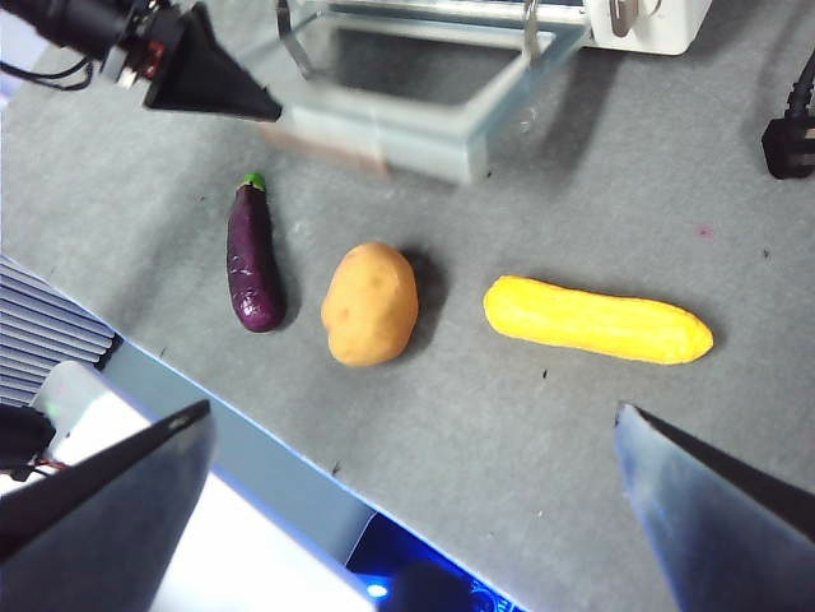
**Question:** By how much, and which way, is the potato off to the side of the gripper?
(1) left: 3.2cm
(2) right: 3.2cm
**Answer:** (1)

**Question:** How far ahead along the tool axis is the potato from the TCP?
(1) 35.5cm
(2) 23.7cm
**Answer:** (2)

